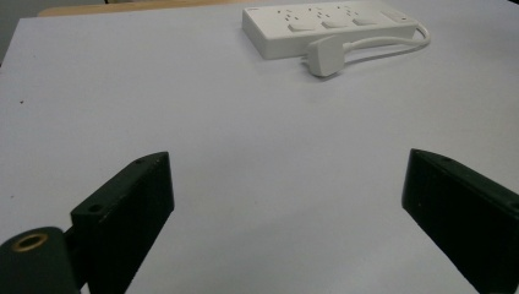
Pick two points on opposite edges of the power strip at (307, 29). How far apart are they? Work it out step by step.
Actual span ≈ 22.3 cm
Endpoints: (247, 34), (418, 22)
Apparent span = √((418 − 247)² + (34 − 22)²) = 171 px
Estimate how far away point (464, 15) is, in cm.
44.8
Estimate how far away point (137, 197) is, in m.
0.073
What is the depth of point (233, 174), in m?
0.187
